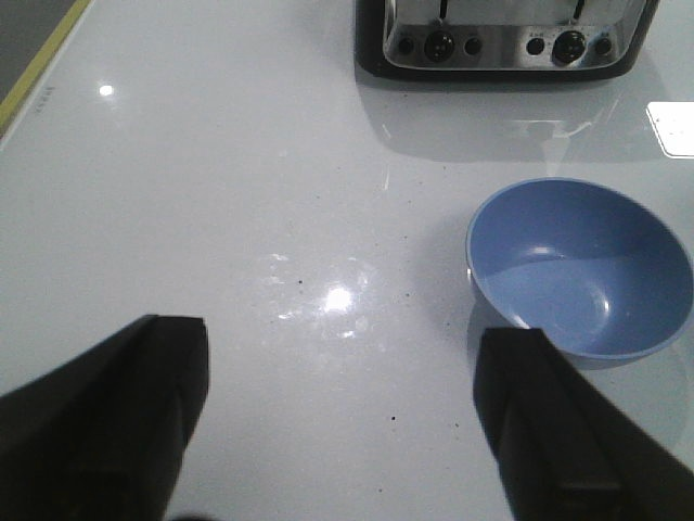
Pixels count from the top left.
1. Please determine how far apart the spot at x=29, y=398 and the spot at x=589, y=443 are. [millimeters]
80 mm
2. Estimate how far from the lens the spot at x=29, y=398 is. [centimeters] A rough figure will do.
8 cm
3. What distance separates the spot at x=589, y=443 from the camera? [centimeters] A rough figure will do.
8 cm
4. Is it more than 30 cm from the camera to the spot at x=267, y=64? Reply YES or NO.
YES
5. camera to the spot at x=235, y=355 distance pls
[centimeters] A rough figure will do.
35 cm
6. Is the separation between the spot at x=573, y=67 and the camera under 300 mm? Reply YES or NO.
NO
